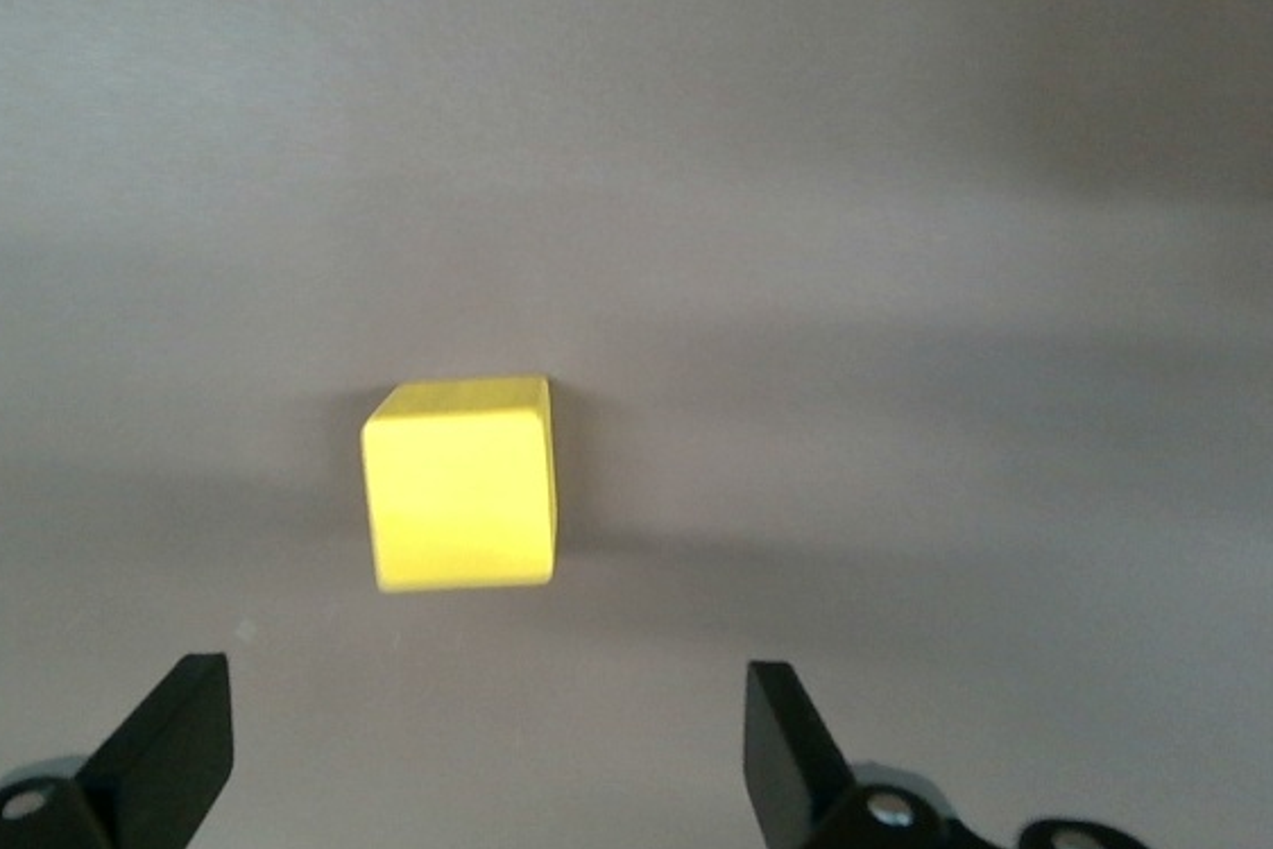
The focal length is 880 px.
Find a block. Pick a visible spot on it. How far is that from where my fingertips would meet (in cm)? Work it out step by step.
Where the fingertips would meet: pixel (496, 682), depth ≈ 16.4 cm
Block: pixel (463, 483), depth ≈ 23.8 cm
Ahead = object depth − fingertip depth = 23.8 − 16.4 = 7.4 cm
Right of the fingertips ≈ -1.4 cm
Down from the fingertips ≈ -2.7 cm
Total distance = √(ahead² + right² + down²) = √(7.4² + (-1.4)² + (-2.7)²) = 8.0 cm
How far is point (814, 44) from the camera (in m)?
0.26
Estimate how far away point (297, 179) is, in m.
0.27
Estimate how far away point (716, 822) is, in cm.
31.1
